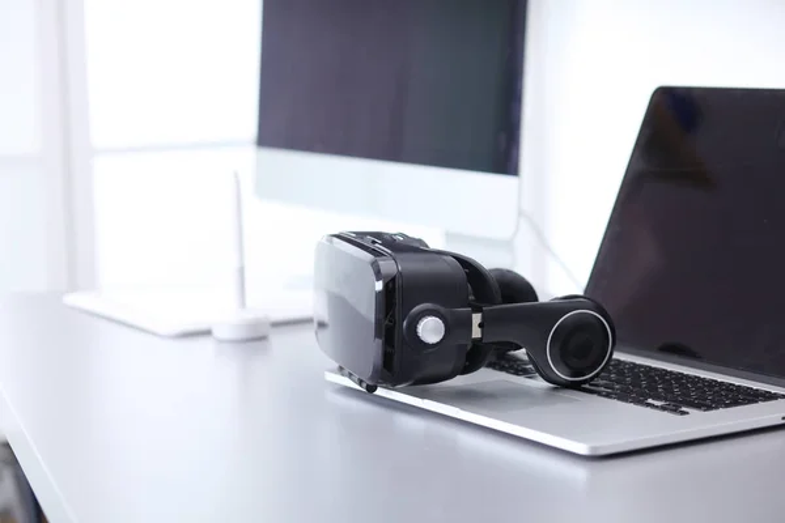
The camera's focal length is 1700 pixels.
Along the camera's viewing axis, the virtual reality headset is 1.37 m out.
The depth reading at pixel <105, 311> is 1.85 m.
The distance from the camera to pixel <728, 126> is 1.62 m.
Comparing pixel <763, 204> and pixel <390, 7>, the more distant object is pixel <390, 7>.
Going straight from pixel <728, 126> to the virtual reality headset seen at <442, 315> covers 0.42 m.
